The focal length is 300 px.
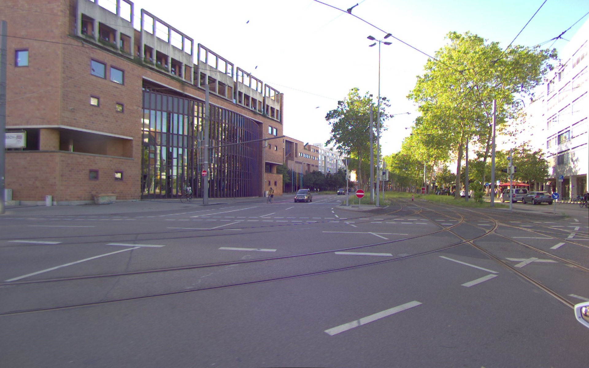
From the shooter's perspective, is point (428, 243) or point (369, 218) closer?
point (428, 243)

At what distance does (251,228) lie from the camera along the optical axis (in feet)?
32.4

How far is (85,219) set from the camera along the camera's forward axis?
11.6 m

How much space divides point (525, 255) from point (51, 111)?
108 ft

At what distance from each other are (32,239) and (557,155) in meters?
63.9

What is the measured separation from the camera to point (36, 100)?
25.8m

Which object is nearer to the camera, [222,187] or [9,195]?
[9,195]

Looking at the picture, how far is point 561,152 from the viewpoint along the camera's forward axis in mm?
47091

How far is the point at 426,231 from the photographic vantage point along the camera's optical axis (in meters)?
9.68

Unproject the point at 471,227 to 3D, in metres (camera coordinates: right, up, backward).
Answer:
(6.50, -1.46, -11.21)

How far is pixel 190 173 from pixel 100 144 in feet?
31.4

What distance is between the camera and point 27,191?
25942mm

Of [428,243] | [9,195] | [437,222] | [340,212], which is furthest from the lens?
[9,195]

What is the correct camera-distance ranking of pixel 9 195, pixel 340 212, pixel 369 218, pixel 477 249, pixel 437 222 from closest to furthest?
1. pixel 477 249
2. pixel 437 222
3. pixel 369 218
4. pixel 340 212
5. pixel 9 195

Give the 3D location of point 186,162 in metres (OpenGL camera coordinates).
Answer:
(-13.12, 2.65, -36.00)

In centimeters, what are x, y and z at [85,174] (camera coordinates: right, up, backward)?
(-1928, 102, -2750)

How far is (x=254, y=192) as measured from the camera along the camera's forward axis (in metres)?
49.1

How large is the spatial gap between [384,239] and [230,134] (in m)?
36.1

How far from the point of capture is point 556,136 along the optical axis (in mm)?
49666

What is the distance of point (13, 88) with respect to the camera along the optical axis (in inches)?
1031

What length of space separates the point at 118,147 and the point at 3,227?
84.0 feet

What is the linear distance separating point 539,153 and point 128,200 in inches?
2757

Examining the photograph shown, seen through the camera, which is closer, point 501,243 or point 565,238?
point 501,243
